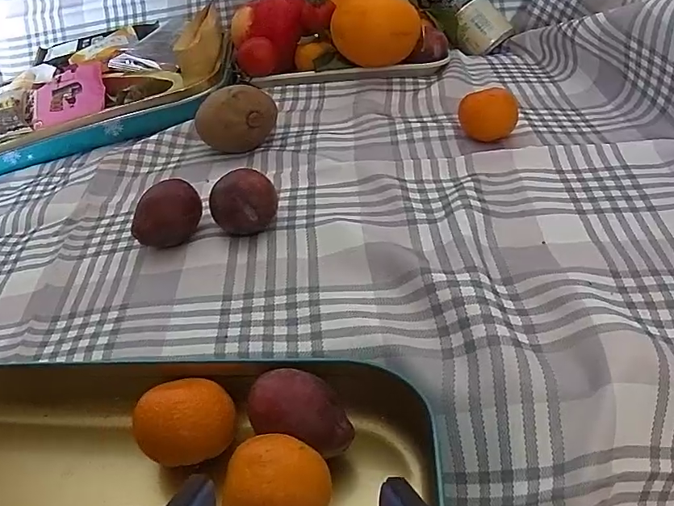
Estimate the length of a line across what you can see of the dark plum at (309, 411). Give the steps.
Physical size ≈ 4.3 cm
Opposite edges: (249, 391), (354, 427)
Size in pixels = √((354 − 249)² + (427 − 391)²) = 111 px
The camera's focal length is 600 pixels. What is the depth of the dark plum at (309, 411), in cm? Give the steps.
Distance = focal length × physical size / size in pixels = 600 × 4.3 / 111 = 23.2 cm
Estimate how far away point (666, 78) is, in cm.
31.1
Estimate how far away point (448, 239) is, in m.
0.29
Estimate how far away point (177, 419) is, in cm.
23.5
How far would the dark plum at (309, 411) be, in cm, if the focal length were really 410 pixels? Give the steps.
Distance = focal length × physical size / size in pixels = 410 × 4.3 / 111 = 15.9 cm
